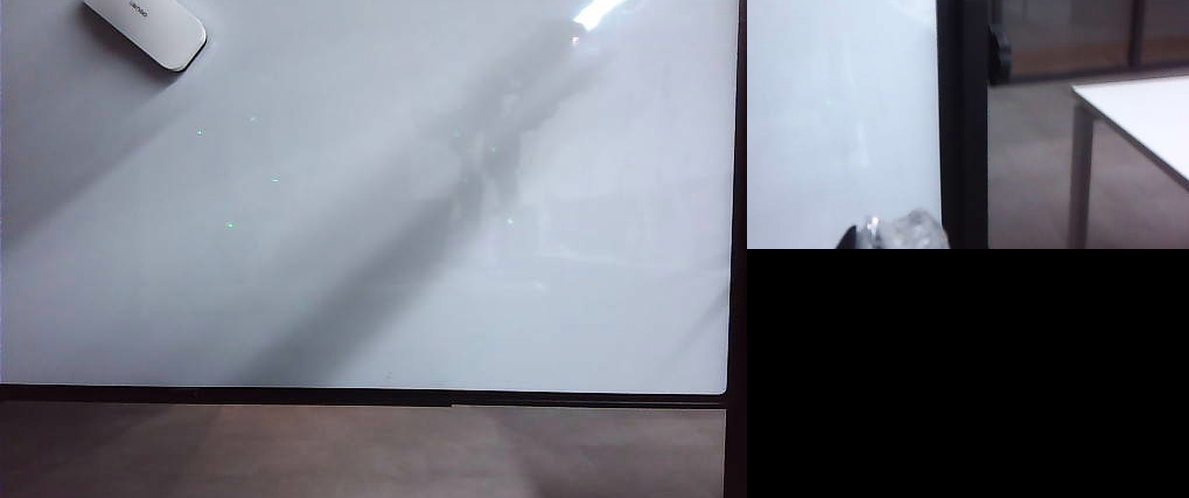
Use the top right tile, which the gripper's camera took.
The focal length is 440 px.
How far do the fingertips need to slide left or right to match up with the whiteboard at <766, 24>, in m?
0.096 m left.
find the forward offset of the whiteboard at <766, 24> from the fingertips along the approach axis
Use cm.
Approximately 22.0 cm.
